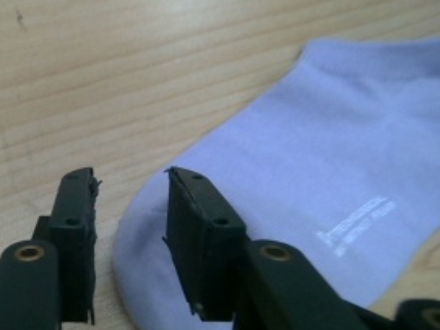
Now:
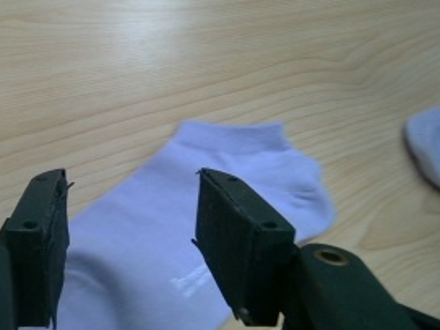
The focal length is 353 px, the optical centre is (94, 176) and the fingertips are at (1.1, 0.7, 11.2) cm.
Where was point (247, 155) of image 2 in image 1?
[402, 80]
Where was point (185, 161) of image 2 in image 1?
[319, 89]
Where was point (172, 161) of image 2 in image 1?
[303, 88]
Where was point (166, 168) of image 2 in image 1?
[293, 96]
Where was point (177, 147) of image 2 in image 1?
[311, 71]
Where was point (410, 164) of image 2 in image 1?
out of view
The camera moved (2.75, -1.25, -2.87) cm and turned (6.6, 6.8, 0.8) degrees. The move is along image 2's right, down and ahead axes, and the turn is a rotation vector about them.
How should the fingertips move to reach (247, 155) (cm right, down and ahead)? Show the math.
Same point in image 1: (402, 80)
Lens distortion: small
With the camera's turn undone = (402, 80) rotated by (-6.6, -6.8, -0.8) degrees = (328, 125)
Parallax in x = 328 − 247 = 81 px
Pixels from centre = 328 − 94 = 234 px
Depth = (focal length × move right − pixels from centre × move ahead) ÷ parallax = (353 × 2.75 − 234 × (-2.87)) ÷ 81 = (970.75 − (-671.58)) ÷ 81 = 1642.33 ÷ 81 = 20.3 cm
Right of the camera = (x − centre x) × depth ÷ focal length = (247 − 94) × 20.3 ÷ 353 = 8.8 cm
Down from the camera = (y − centre y) × depth ÷ focal length = (155 − 176) × 20.3 ÷ 353 = -1.2 cm
Offset = (right, down, depth) − fingertips = (8.8, -1.2, 20.3) − (1.1, 0.7, 11.2) = (7.7, -1.9, 9.1) cm
Between the fingers? no
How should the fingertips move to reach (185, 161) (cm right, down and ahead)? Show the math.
Same point in image 1: (319, 89)
Lens distortion: small
With the camera's turn undone = (319, 89) rotated by (-6.6, -6.8, -0.8) degrees = (259, 133)
Parallax in x = 259 − 185 = 74 px
Pixels from centre = 259 − 94 = 165 px
Depth = (focal length × move right − pixels from centre × move ahead) ÷ parallax = (353 × 2.75 − 165 × (-2.87)) ÷ 74 = (970.75 − (-473.55)) ÷ 74 = 1444.3 ÷ 74 = 19.5 cm
Right of the camera = (x − centre x) × depth ÷ focal length = (185 − 94) × 19.5 ÷ 353 = 5.0 cm
Down from the camera = (y − centre y) × depth ÷ focal length = (161 − 176) × 19.5 ÷ 353 = -0.8 cm
Offset = (right, down, depth) − fingertips = (5.0, -0.8, 19.5) − (1.1, 0.7, 11.2) = (3.9, -1.5, 8.3) cm
Between the fingers? no
